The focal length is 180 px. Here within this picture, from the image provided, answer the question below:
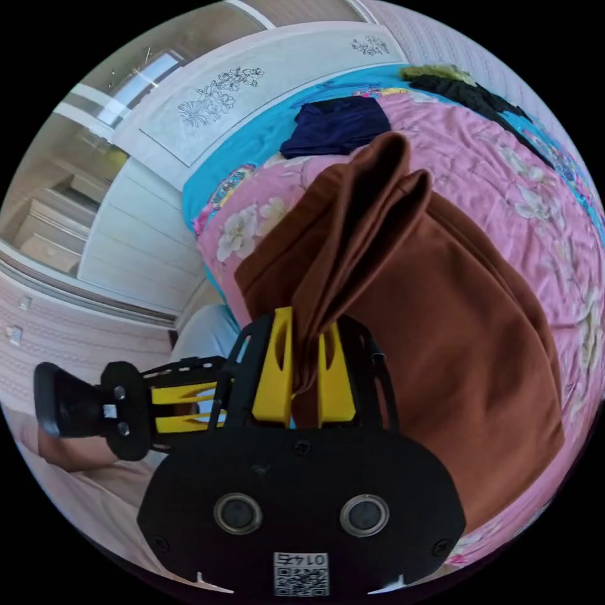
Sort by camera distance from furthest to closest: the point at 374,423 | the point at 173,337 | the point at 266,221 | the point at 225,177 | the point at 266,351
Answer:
the point at 173,337 → the point at 225,177 → the point at 266,221 → the point at 266,351 → the point at 374,423

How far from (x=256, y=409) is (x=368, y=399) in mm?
44

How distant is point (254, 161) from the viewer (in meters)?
0.384

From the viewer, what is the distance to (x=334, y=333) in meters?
0.093

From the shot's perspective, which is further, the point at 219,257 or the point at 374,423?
the point at 219,257

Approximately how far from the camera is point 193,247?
0.978 meters

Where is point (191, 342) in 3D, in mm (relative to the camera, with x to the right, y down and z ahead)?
(-215, 62, 295)

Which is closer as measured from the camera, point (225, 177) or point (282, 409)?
point (282, 409)

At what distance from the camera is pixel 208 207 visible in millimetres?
418

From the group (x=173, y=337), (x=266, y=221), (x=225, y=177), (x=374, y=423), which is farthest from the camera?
(x=173, y=337)

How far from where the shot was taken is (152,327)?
42.47 inches

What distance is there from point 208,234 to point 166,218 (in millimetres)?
725

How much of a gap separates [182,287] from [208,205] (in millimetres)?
948

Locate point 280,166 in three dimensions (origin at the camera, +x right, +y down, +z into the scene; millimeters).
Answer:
(-50, -297, 297)

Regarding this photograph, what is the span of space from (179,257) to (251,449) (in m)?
1.260

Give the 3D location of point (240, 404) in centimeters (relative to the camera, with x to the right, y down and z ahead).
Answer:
(-2.5, 3.7, 6.1)

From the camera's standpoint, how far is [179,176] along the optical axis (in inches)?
20.54

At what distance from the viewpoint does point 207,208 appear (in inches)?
16.59

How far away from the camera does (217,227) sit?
34.5 centimetres

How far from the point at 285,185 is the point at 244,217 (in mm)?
95

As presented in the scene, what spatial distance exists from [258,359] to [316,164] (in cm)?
34.4

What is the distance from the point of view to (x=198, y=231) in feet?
1.442

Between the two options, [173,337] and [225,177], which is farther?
[173,337]
